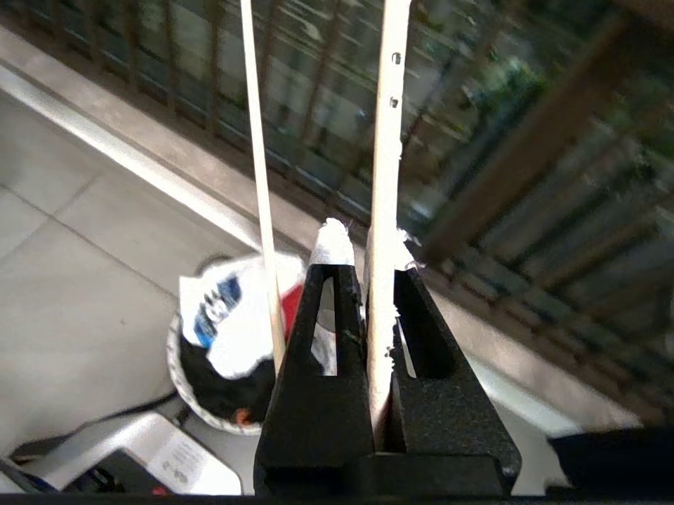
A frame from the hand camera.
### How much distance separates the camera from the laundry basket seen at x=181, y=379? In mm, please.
The z-distance from the camera to the laundry basket seen at x=181, y=379 is 974 millimeters.

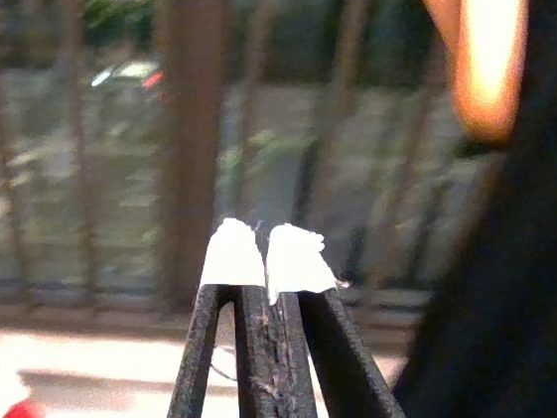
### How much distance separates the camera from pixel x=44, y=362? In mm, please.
The z-distance from the camera to pixel x=44, y=362 is 1178 millimeters.

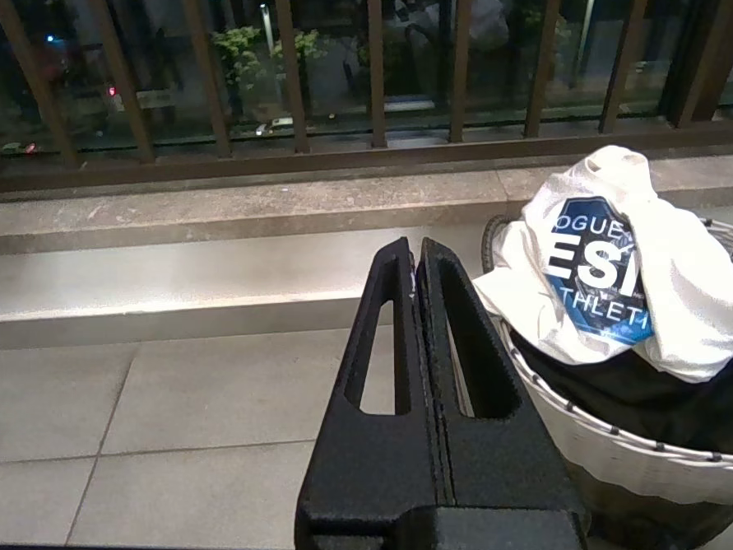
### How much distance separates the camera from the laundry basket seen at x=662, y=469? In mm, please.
The z-distance from the camera to the laundry basket seen at x=662, y=469 is 479 millimeters.

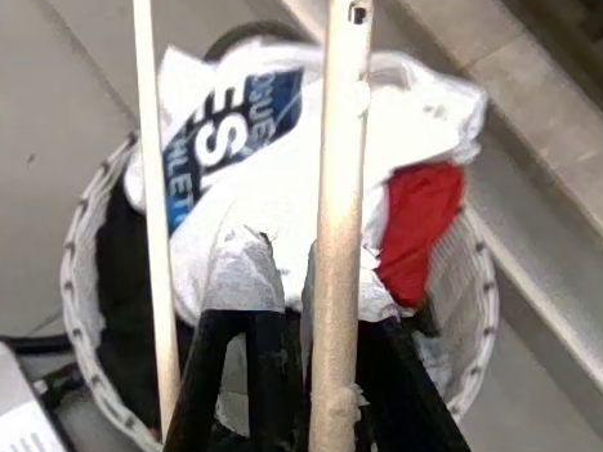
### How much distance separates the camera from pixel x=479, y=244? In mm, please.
The z-distance from the camera to pixel x=479, y=244 is 752 millimeters.

